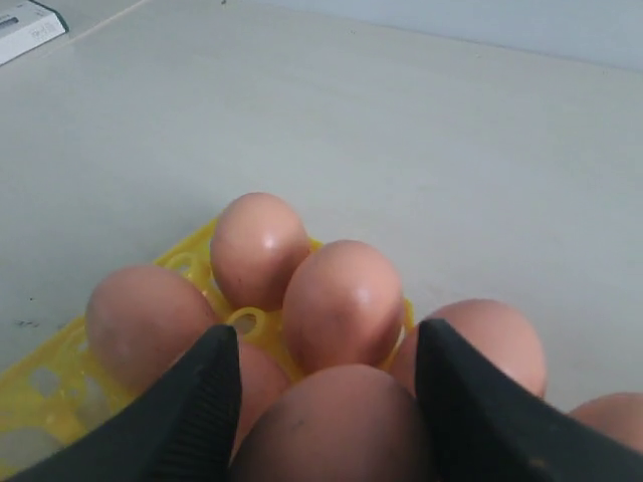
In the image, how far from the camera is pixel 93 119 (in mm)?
423

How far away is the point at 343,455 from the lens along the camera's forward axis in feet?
0.278

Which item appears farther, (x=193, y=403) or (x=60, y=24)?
(x=60, y=24)

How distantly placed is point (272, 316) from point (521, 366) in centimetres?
9.1

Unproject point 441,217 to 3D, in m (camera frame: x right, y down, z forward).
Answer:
(0.066, -0.002, 0.268)

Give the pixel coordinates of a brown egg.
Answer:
[332,423]

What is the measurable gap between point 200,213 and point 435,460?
0.780 feet

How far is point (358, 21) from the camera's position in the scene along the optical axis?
448 millimetres

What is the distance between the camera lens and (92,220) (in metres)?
0.328

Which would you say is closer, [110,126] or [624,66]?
[624,66]

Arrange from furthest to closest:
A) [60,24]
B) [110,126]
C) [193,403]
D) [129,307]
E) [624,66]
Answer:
1. [60,24]
2. [110,126]
3. [624,66]
4. [129,307]
5. [193,403]

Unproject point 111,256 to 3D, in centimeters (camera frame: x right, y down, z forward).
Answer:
(-12.6, 2.2, 30.0)

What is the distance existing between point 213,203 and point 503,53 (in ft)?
0.773

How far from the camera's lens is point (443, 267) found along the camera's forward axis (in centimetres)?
24.5

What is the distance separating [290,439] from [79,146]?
0.374 m

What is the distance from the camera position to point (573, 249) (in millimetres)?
237

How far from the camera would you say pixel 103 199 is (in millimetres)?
342

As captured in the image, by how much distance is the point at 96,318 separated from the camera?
6.60 inches
